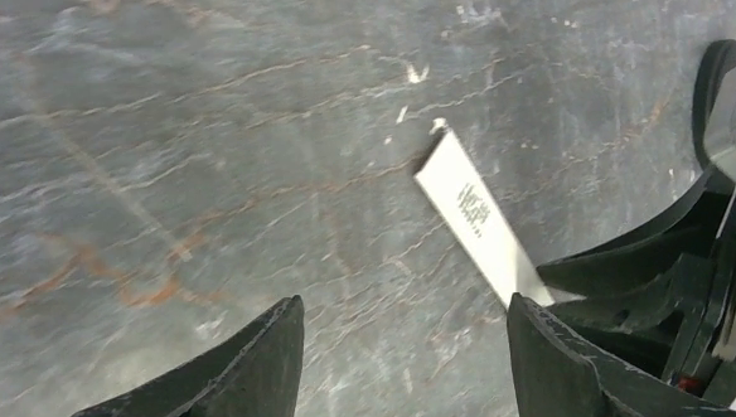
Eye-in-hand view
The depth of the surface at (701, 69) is 42.9cm.
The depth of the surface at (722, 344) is 17.9cm.
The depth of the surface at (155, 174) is 16.7cm.
